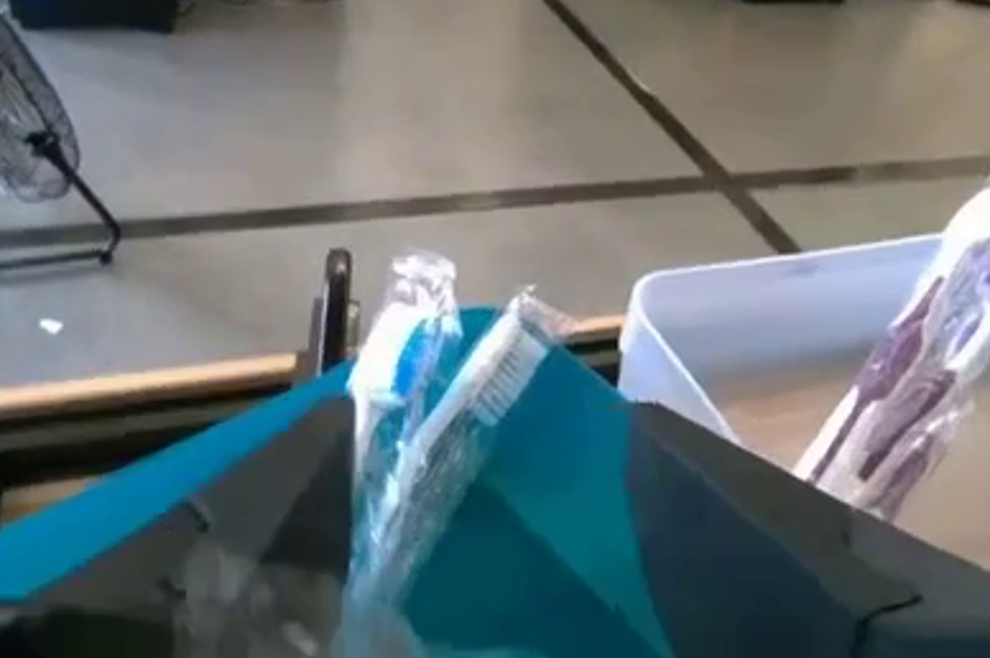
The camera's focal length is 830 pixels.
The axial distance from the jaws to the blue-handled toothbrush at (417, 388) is 10.0 centimeters.
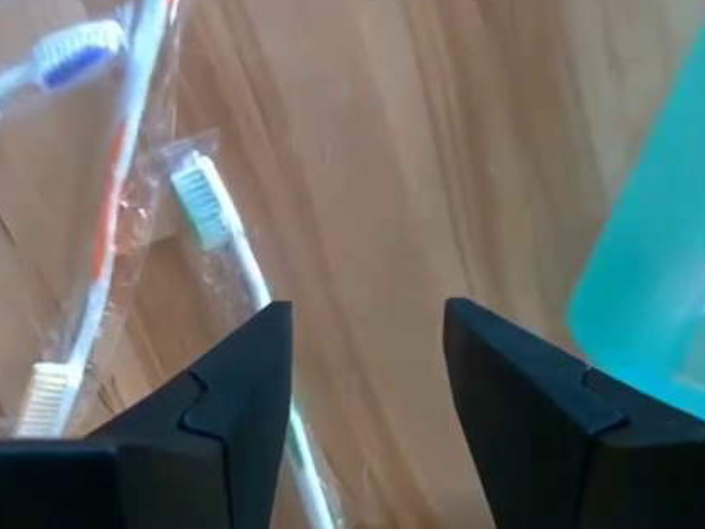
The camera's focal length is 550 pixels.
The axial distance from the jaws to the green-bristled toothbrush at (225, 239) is 9.1 centimeters.
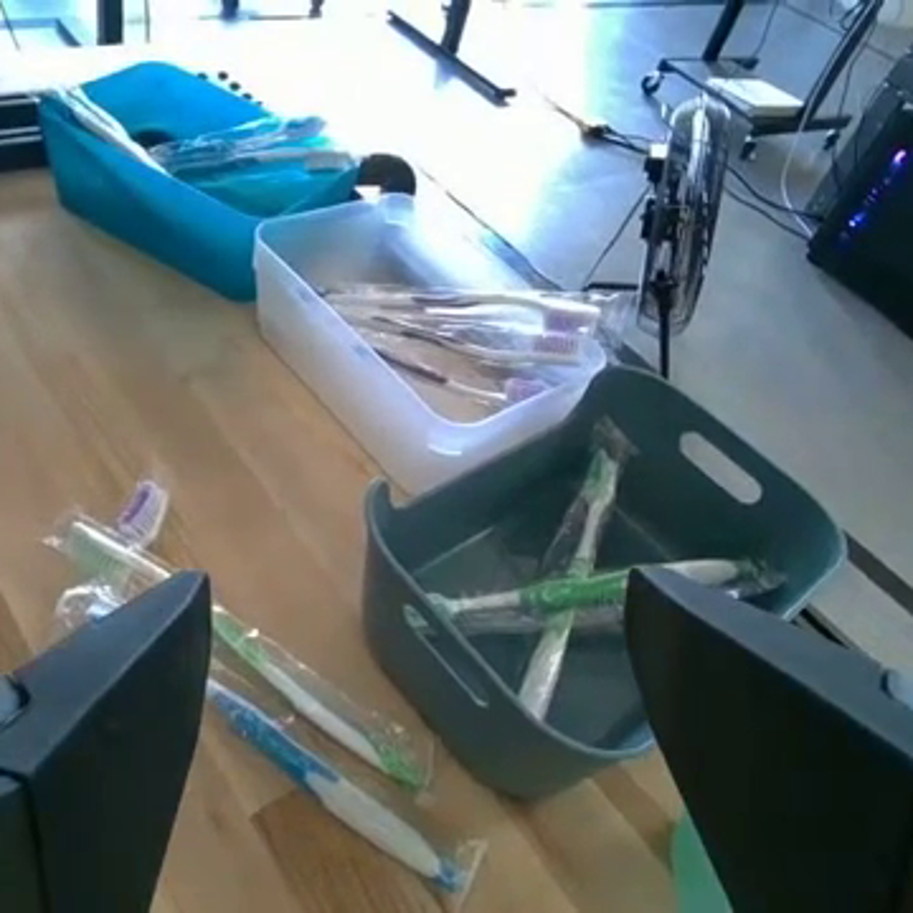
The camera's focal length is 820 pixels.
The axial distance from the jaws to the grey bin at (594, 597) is 23.7 centimeters.
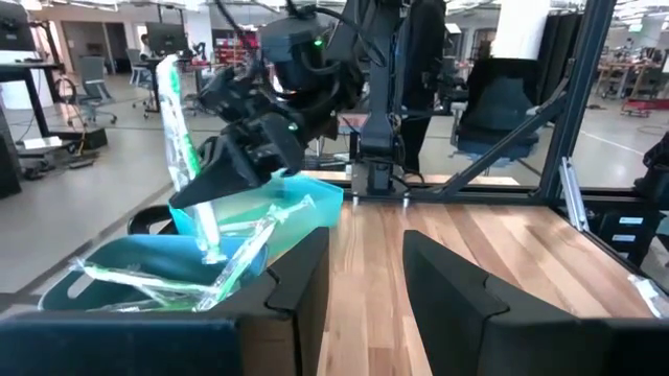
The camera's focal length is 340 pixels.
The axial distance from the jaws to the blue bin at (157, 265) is 28.2 centimeters.
